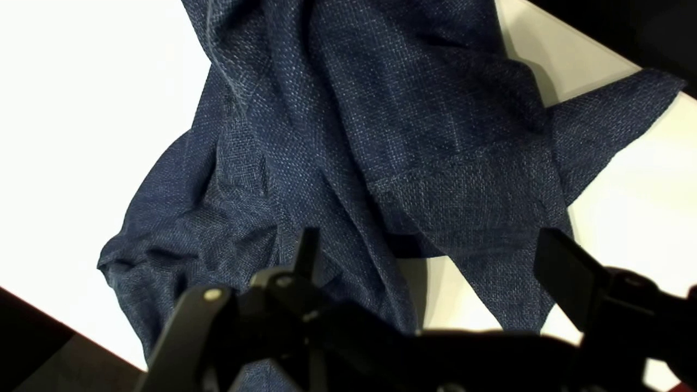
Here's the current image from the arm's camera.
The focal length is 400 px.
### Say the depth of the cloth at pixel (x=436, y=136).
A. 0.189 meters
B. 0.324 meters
B

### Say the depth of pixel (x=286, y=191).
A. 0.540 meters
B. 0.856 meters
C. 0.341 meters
C

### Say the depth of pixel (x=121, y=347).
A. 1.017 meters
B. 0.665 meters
B

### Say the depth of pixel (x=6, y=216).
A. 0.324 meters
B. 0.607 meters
B

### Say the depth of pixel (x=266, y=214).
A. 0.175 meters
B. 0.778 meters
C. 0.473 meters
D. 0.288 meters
C

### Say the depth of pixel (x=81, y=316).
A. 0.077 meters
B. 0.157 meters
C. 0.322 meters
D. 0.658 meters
D

